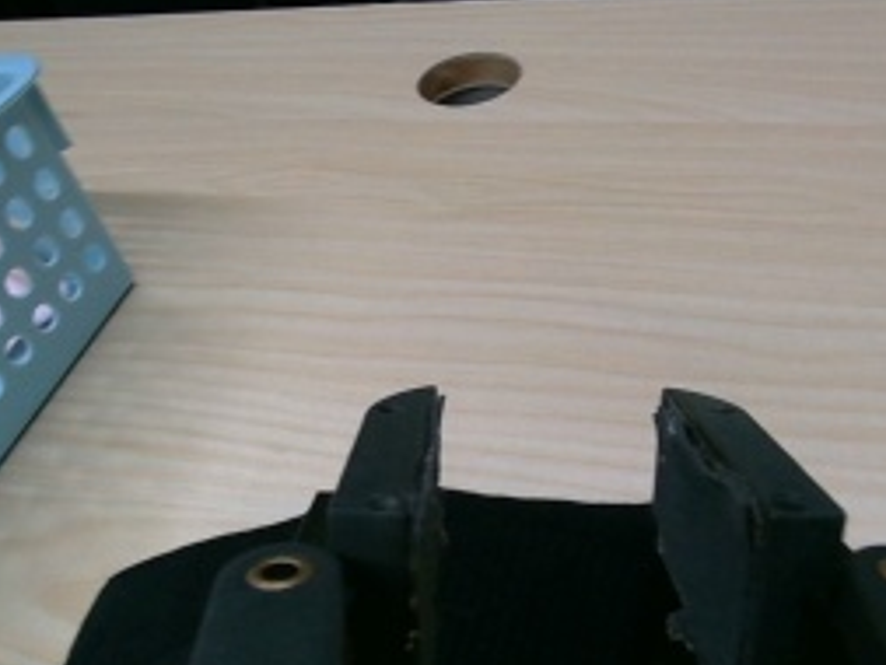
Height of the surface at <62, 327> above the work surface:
1.6 centimetres.
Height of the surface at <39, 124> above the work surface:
7.1 centimetres.
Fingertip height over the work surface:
8.5 centimetres.
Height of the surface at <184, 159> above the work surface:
0.0 centimetres.
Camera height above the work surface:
17.6 centimetres.
